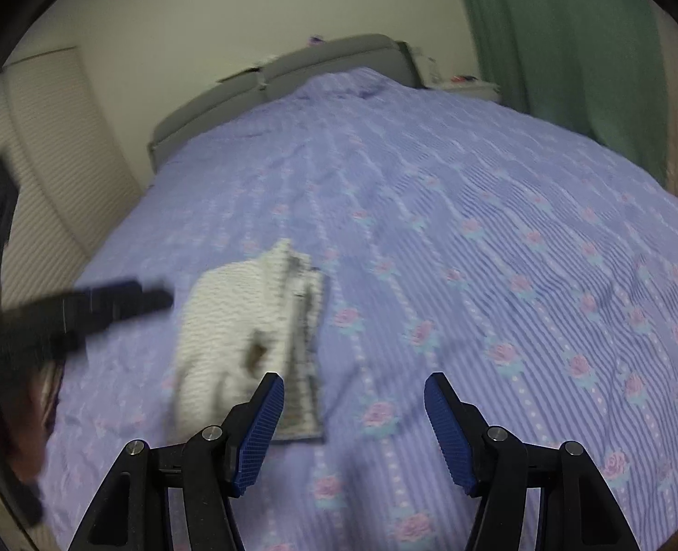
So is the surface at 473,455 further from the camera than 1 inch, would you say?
Yes
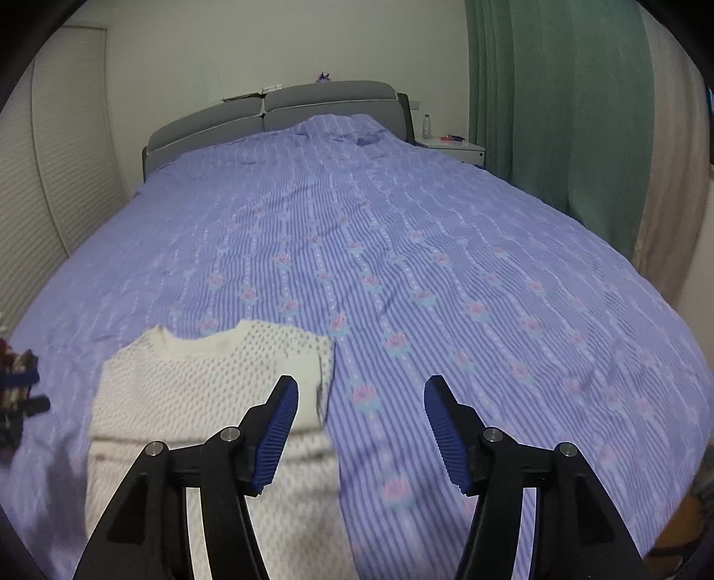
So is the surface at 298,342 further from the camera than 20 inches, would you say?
No
